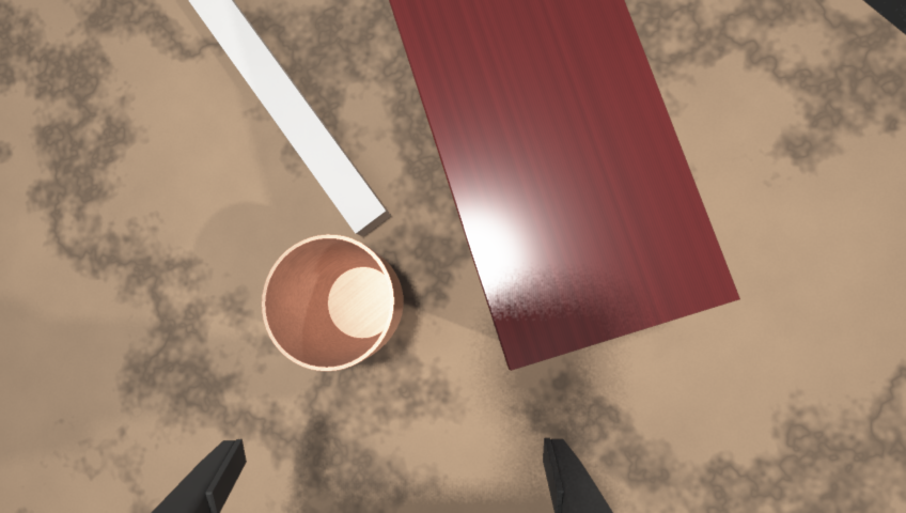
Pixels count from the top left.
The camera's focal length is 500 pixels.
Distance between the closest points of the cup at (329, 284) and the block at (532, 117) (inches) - 1.2 inches
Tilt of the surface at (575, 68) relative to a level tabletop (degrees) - 0 deg
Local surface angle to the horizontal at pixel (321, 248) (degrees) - 86 deg
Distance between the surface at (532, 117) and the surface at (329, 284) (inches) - 5.1 inches
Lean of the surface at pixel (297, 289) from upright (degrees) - 8 deg
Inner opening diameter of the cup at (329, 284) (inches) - 1.8 inches
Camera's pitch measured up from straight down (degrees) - 8 deg
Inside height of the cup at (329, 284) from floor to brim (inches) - 1.8 inches
